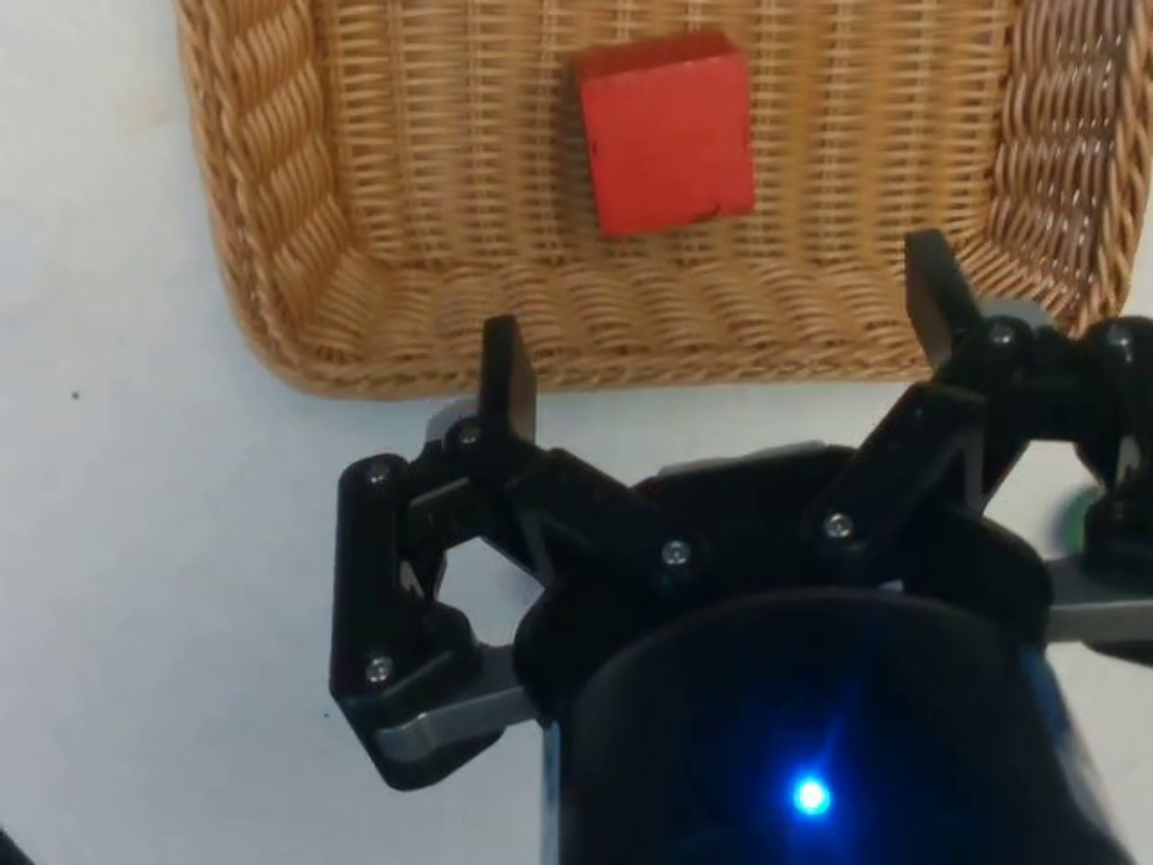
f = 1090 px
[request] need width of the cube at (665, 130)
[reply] 5.0 cm.
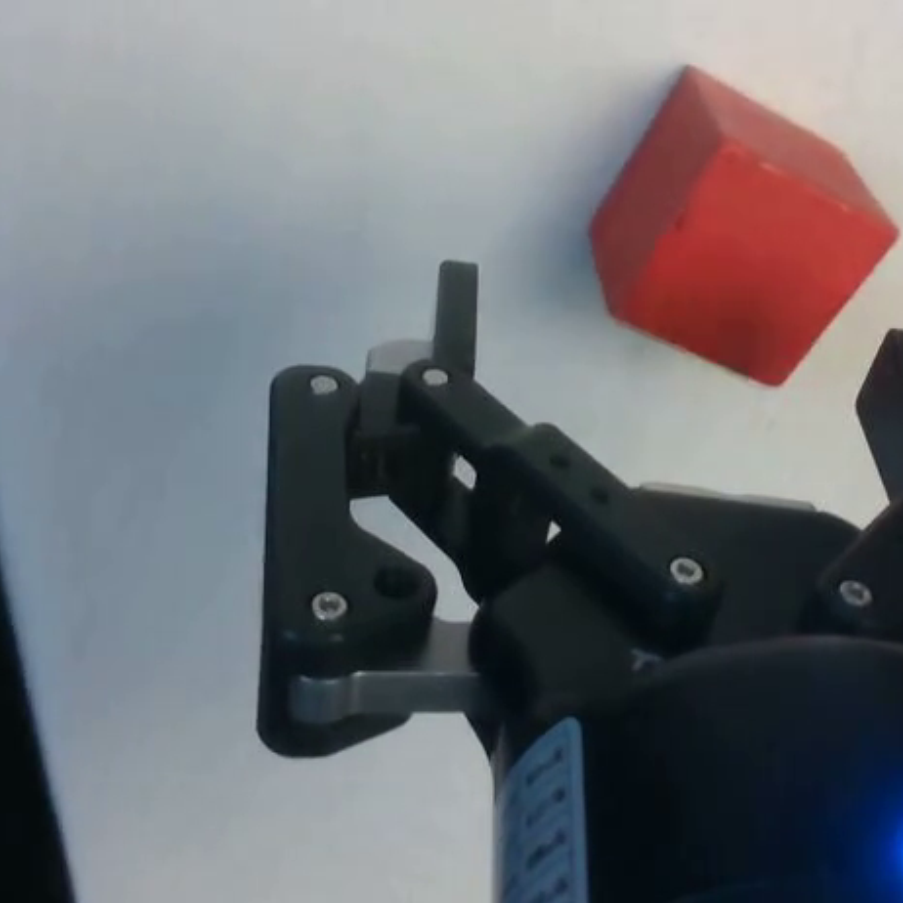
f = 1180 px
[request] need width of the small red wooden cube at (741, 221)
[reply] 6.7 cm.
